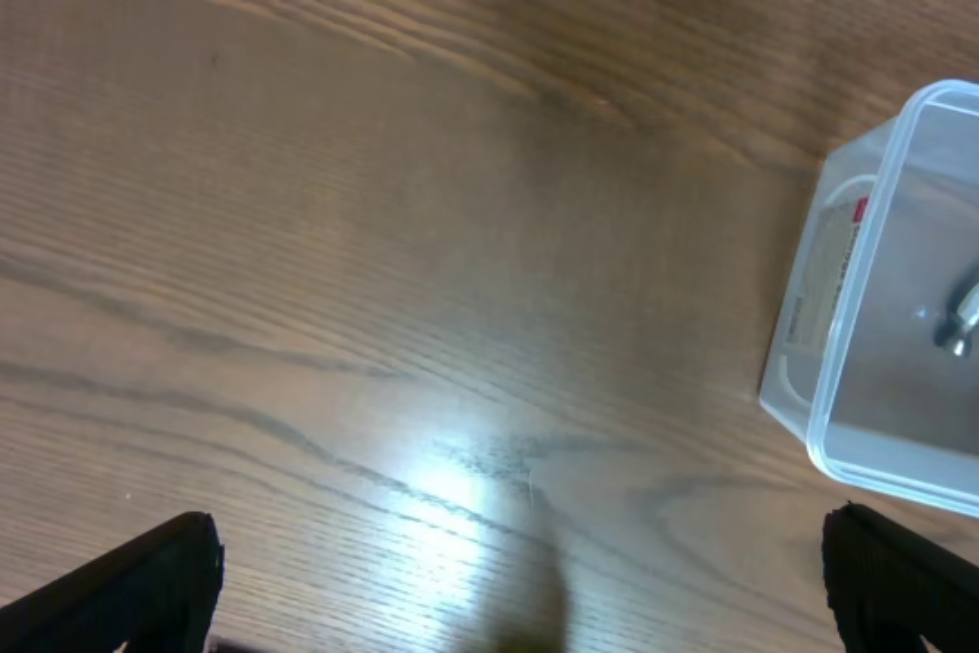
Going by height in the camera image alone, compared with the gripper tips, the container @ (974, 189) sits higher.
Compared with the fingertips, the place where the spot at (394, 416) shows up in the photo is higher.
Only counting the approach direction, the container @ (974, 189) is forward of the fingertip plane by 284 millimeters.
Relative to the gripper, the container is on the right.
